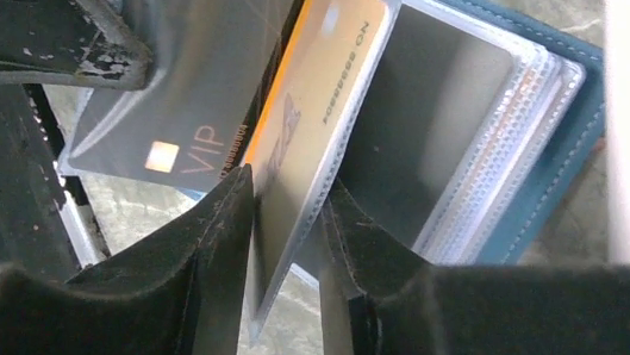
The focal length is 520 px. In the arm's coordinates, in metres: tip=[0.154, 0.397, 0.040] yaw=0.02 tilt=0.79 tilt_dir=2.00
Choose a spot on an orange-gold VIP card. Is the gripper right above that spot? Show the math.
Orange-gold VIP card: at (347, 16)
Where the gripper would land: (282, 179)
Offset right in the image ~ 0.024 m
Offset up in the image ~ 0.046 m
Image right, in the arm's axes = (cos(yaw), sin(yaw)) = (cos(0.02), sin(0.02)) = (1.000, 0.020)
Image up, in the arm's axes = (-sin(yaw), cos(yaw)) = (-0.020, 1.000)
Move = offset right * image right + offset up * image up = 0.024 * (1.000, 0.020) + 0.046 * (-0.020, 1.000) = (0.023, 0.046) m
New position = tip + move = (0.154, 0.397) + (0.023, 0.046) = (0.177, 0.443) m
Length of the move = sqrt(0.023**2 + 0.046**2) = 0.051 m
Lined up (within 0.02 m)? 0.051 >= 0.02, so no
